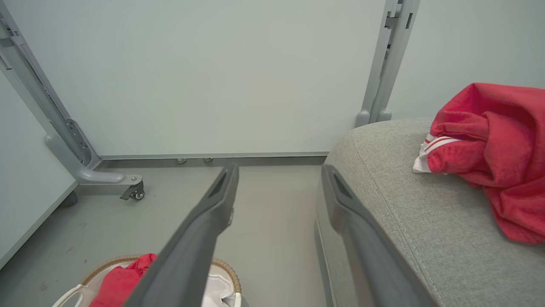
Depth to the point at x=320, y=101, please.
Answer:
64.4 cm
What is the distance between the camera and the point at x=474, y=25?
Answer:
50.7 cm
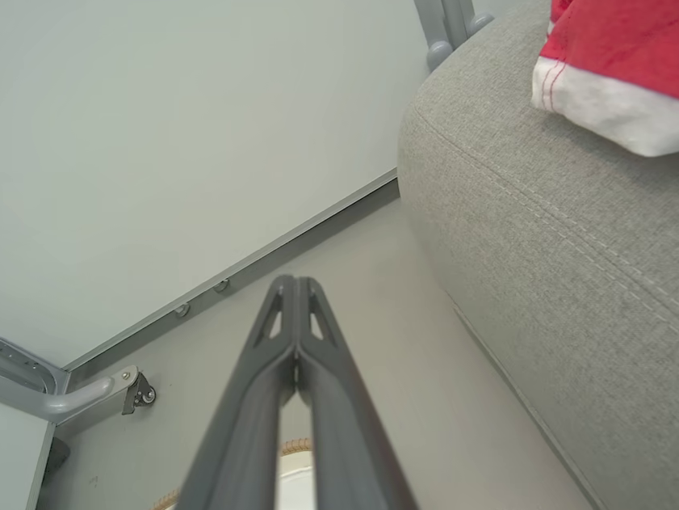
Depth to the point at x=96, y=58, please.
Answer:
48.0 cm
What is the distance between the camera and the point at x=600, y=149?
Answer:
22.5 cm
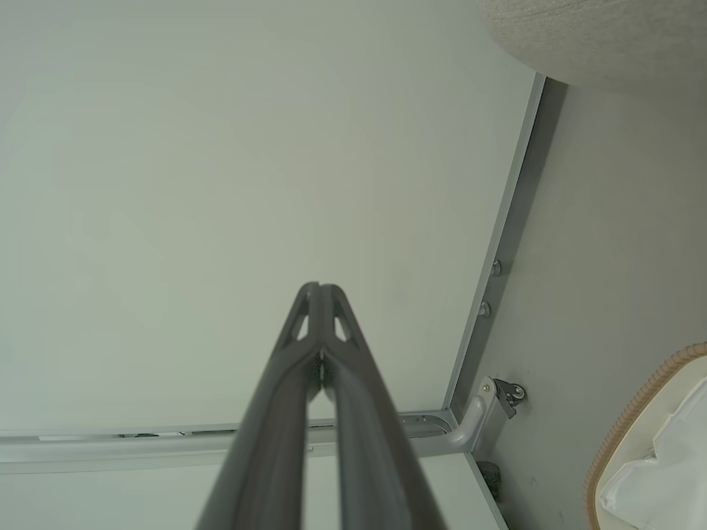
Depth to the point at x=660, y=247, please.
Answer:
51.3 cm
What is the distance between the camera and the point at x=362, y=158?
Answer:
63.1 cm
